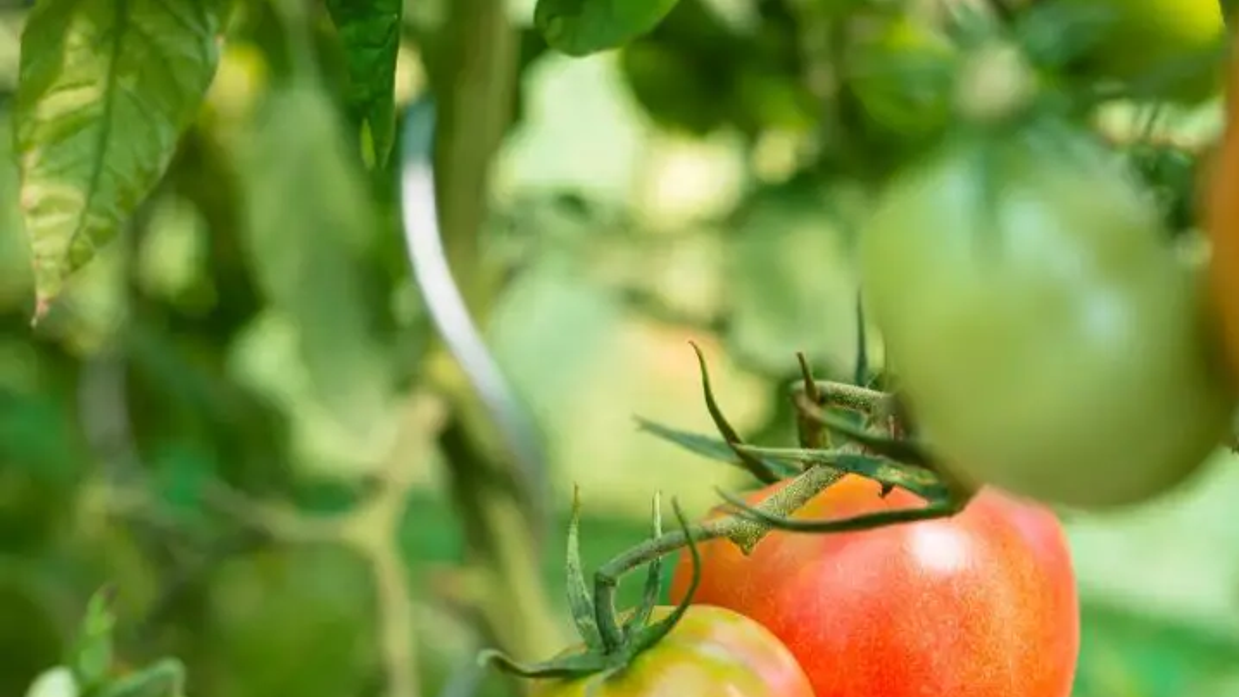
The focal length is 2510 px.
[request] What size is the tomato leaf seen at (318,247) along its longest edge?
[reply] ~100 mm.
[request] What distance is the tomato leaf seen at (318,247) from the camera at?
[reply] ~725 mm.
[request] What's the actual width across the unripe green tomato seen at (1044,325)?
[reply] ~53 mm.
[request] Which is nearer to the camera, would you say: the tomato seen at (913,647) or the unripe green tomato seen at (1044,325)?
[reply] The unripe green tomato.
